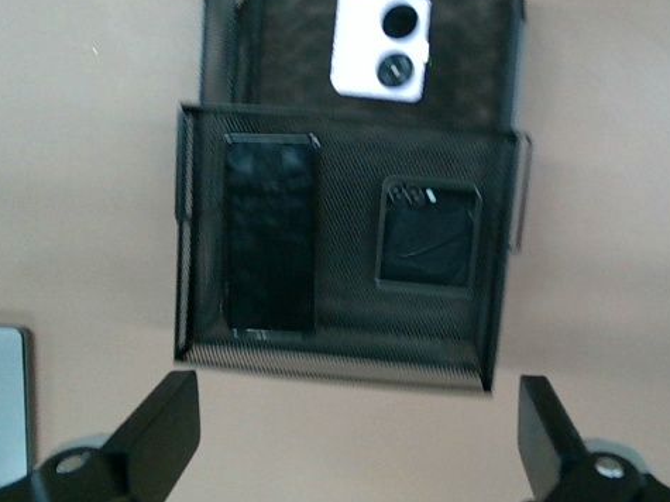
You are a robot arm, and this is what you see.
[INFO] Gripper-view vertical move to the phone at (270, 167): Up.
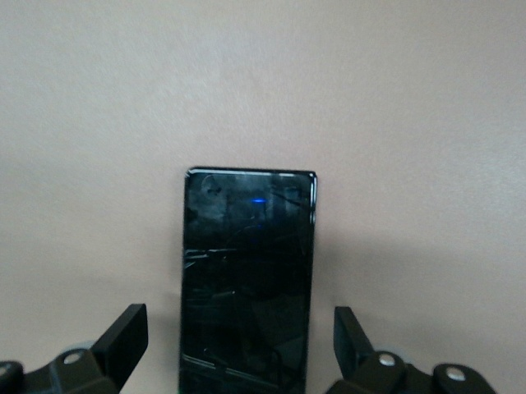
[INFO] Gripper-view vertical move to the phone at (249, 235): Up.
